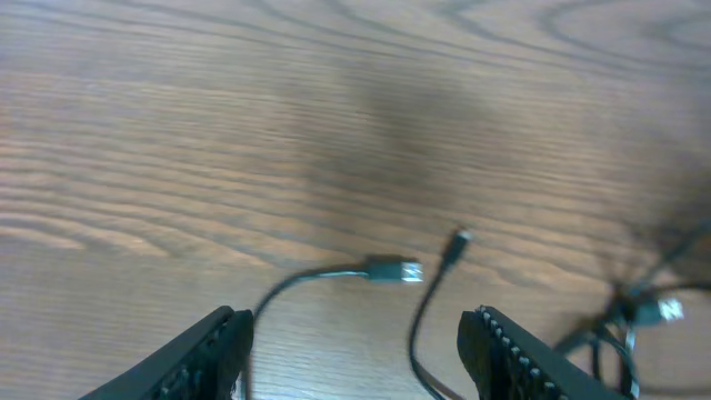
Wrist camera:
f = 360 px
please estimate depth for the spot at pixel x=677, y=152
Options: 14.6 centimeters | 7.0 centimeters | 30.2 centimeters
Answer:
30.2 centimeters
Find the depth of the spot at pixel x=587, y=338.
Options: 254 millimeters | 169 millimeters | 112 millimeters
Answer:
254 millimeters
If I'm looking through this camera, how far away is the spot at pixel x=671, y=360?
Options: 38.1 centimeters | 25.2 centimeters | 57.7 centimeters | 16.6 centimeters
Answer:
25.2 centimeters
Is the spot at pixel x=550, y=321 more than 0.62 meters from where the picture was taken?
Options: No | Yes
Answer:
No
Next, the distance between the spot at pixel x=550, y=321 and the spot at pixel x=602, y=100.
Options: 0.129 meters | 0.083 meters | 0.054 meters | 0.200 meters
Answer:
0.200 meters
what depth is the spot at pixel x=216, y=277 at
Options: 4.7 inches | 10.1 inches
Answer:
10.1 inches
